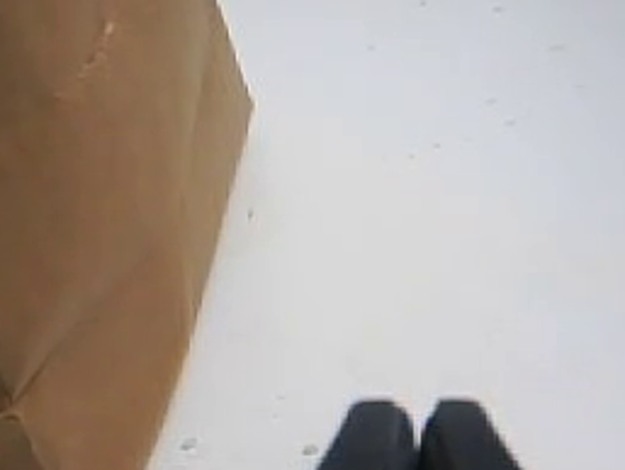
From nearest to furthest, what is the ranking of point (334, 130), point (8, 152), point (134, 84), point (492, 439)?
point (492, 439), point (8, 152), point (134, 84), point (334, 130)

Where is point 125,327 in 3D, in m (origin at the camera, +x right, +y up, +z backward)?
(-0.053, -0.026, -0.348)

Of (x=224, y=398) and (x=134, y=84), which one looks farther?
(x=224, y=398)

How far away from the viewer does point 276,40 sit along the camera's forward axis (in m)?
0.60

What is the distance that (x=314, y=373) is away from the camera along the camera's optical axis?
1.297 ft

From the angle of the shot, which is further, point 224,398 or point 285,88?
point 285,88

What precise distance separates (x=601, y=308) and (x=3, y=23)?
0.23 m

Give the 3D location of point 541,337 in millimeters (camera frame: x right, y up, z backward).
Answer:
(77, -34, -400)

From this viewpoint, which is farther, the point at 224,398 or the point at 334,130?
the point at 334,130

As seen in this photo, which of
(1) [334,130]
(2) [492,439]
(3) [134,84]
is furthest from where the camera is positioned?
(1) [334,130]

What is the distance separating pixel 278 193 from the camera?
1.596 feet

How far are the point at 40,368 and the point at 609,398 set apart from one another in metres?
0.18

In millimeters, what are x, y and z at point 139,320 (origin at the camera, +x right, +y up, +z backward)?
(-51, -25, -358)

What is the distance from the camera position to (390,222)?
464 millimetres

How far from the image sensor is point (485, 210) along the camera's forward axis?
1.522ft

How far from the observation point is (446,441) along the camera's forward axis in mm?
104

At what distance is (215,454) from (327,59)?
26.3 centimetres

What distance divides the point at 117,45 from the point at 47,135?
0.157 feet

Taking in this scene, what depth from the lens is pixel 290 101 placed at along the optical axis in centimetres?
55.0

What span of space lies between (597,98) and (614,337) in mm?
166

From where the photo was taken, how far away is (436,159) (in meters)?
0.50

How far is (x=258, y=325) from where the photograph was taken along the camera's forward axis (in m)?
0.42

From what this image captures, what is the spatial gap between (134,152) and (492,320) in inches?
5.51
